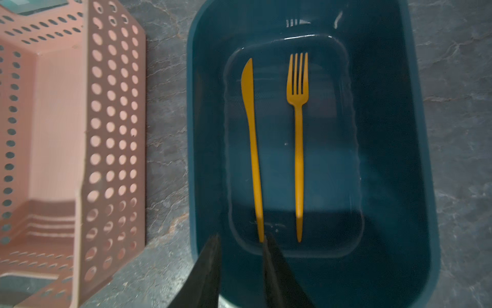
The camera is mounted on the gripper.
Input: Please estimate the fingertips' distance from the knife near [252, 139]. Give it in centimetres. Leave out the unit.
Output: 11.4
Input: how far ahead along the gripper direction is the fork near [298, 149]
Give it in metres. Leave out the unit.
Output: 0.098
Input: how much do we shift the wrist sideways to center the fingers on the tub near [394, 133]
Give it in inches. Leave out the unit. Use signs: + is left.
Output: -4.6
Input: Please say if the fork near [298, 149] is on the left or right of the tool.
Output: right
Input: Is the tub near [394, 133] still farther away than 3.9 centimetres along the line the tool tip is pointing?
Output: Yes
